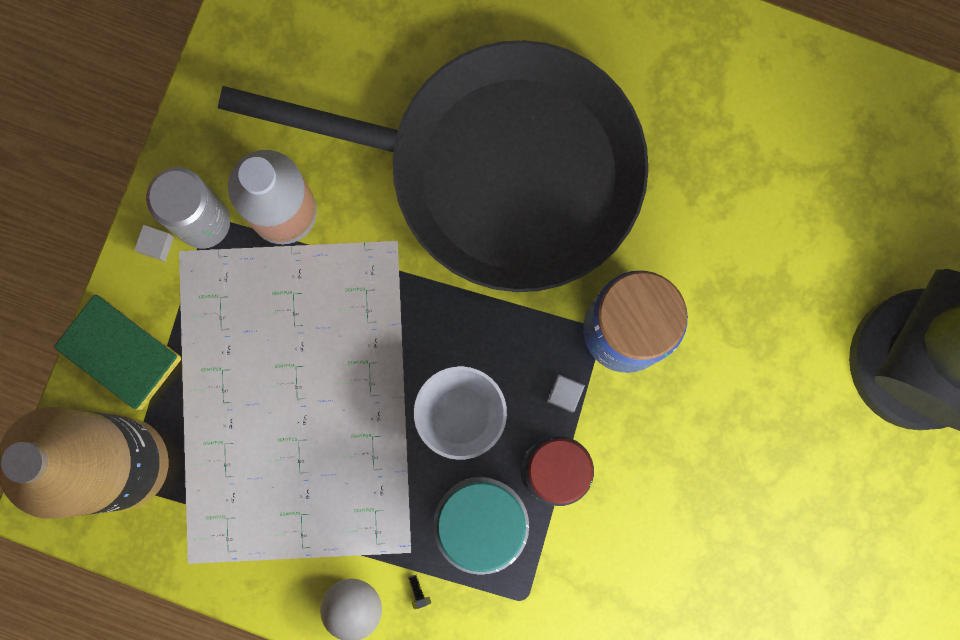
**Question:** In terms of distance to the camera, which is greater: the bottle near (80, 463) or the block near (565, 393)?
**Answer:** the block

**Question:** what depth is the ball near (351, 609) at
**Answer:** around 1.32 m

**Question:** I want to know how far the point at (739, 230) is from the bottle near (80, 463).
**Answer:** around 0.66 m

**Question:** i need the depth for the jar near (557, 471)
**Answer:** around 1.25 m

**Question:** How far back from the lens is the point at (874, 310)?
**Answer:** around 1.37 m

